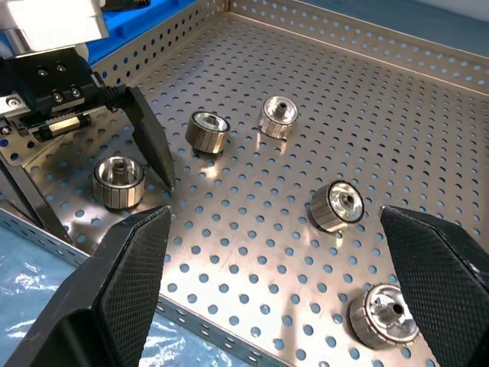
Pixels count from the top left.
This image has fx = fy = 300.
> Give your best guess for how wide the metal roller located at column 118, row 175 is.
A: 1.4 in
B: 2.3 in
A
